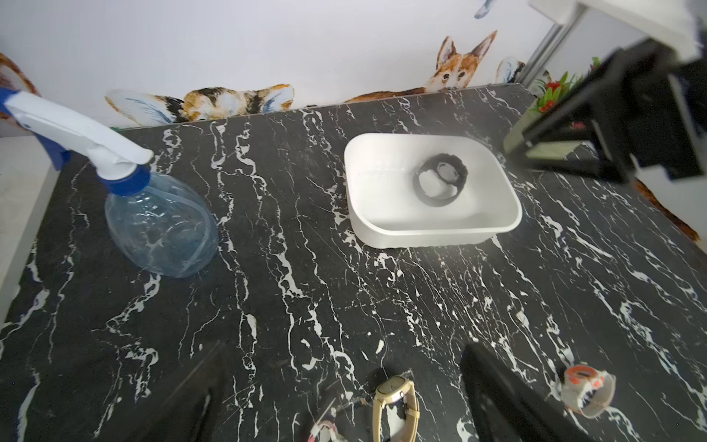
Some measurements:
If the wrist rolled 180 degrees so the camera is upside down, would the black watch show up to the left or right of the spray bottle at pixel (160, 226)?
left
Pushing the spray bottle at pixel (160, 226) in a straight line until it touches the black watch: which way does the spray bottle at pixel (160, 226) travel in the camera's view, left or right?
right
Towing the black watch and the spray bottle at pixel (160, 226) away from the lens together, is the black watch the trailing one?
no
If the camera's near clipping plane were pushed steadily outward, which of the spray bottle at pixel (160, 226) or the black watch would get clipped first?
the spray bottle
